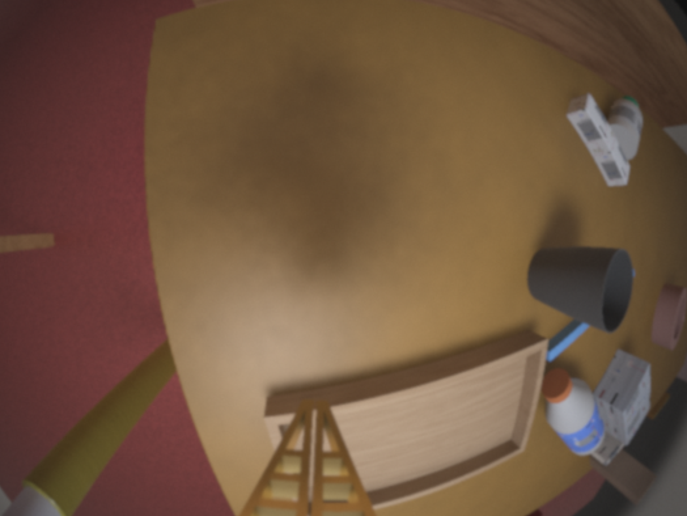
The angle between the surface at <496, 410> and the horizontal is 0°.
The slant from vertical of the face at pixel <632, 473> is 0°.
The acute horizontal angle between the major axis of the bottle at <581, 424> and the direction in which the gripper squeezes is 36°.
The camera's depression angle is 79°.
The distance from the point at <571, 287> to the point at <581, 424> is 0.16 m.
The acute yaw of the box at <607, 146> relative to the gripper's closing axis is 33°.
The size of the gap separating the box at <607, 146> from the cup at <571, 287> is 0.13 m.
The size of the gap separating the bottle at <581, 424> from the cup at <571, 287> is 0.06 m.
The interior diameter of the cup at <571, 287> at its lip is 0.06 m.
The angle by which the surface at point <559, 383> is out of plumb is 1°.
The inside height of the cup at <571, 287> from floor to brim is 0.08 m.
